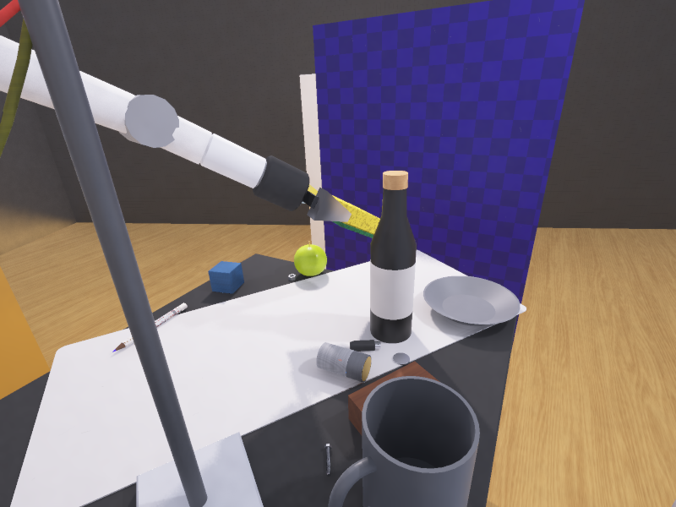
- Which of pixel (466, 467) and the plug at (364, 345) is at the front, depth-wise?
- Pixel (466, 467).
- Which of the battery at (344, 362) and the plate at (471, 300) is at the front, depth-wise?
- The battery.
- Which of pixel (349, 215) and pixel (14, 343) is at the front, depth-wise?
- Pixel (349, 215).
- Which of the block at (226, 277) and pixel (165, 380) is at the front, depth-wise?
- Pixel (165, 380).
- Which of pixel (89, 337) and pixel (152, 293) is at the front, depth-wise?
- Pixel (89, 337).
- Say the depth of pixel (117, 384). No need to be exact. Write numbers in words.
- Eighteen inches.
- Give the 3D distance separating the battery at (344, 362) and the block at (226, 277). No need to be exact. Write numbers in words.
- Twelve inches.
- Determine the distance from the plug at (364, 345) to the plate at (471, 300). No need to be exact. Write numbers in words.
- Eight inches.
